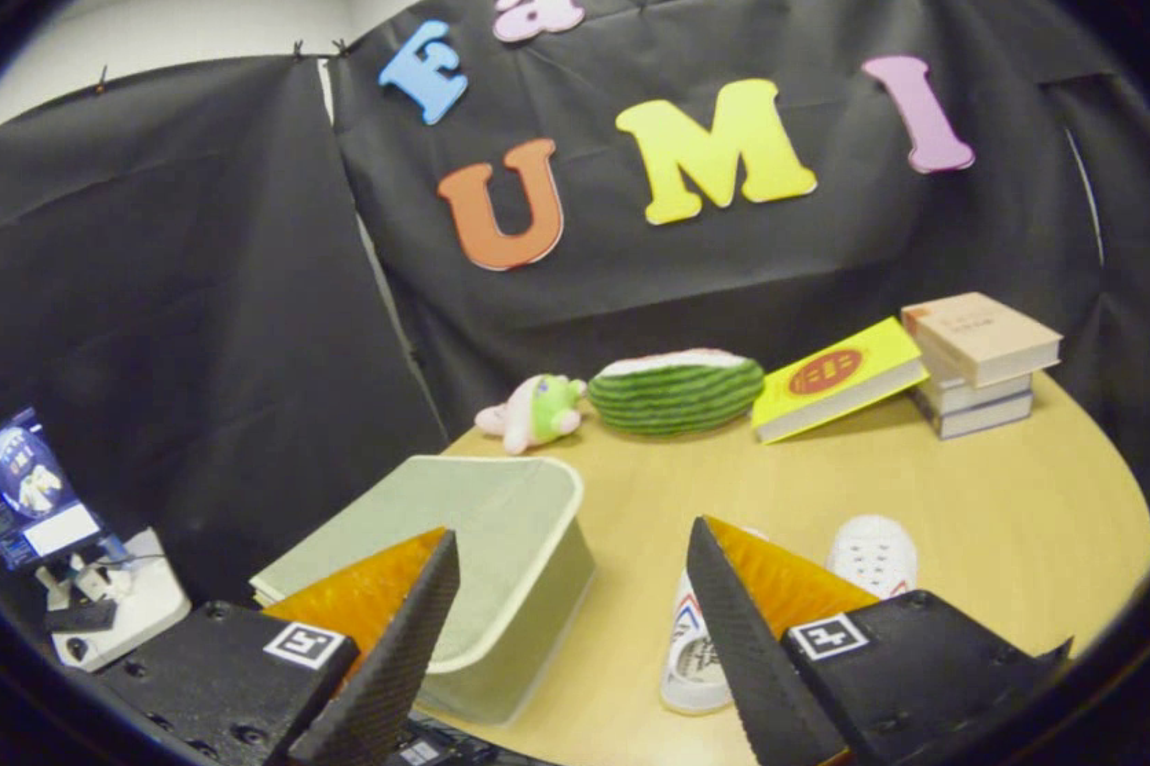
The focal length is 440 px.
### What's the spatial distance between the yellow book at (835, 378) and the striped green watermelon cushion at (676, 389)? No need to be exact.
Measured point to point, the yellow book and the striped green watermelon cushion are 0.25 meters apart.

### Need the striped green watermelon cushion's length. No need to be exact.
In the real world, the longest dimension of the striped green watermelon cushion is about 0.28 meters.

